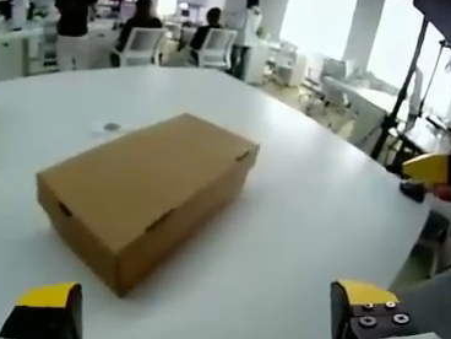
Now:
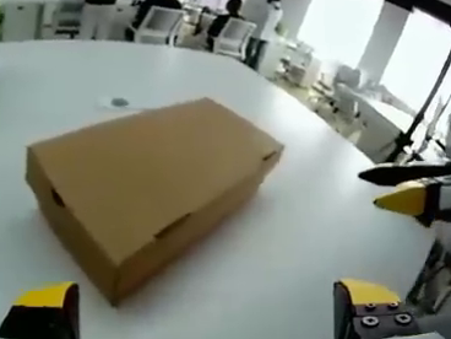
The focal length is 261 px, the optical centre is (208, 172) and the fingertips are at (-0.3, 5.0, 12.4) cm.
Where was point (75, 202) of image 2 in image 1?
[81, 210]
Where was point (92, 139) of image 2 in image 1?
[91, 160]
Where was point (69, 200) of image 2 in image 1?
[75, 210]
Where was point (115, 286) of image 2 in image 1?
[118, 275]
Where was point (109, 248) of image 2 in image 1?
[110, 241]
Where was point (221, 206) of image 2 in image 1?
[204, 203]
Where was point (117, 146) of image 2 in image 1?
[112, 163]
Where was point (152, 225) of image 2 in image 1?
[144, 220]
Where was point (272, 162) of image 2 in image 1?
[249, 162]
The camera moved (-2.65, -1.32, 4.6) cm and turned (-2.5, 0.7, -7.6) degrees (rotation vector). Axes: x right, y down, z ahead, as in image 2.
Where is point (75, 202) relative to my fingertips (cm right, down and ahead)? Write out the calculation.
Same point in image 1: (81, 210)
Lens distortion: large, but it has little effect on this depth
Without the rotation = (81, 210) rotated by (2.5, -0.7, 7.6) degrees = (74, 181)
Disparity in y = 181 - 202 = -21 px
Pixels from centre = 181 - 172 = 9 px
Depth = (focal length × move down - pixels from centre × move ahead) / disparity = (261 × (-1.32) - 9 × 4.6) / (-21) = (-344.52 - 41.4) / (-21) = -385.92 / (-21) = 18.4 cm
Right of the camera ≈ -10.4 cm
Down from the camera ≈ 2.3 cm
From the fingertips = (right, down, depth) - fingertips = (-10.4, 2.3, 18.4) - (-0.3, 5.0, 12.4) = (-10.1, -2.7, 6.0) cm
If I closed now, would that point be between the fingertips? no
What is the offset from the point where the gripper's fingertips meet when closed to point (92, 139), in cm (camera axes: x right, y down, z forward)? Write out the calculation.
Same point in image 1: (91, 160)
Lens distortion: too large to triangulate
Depth ≈ 25.4 cm
Right of the camera ≈ -12.2 cm
Down from the camera ≈ -3.5 cm
From the fingertips = (right, down, depth) - fingertips = (-12.2, -3.5, 25.4) - (-0.3, 5.0, 12.4) = (-11.9, -8.5, 13.0) cm
If I closed now, would that point be between the fingertips? no
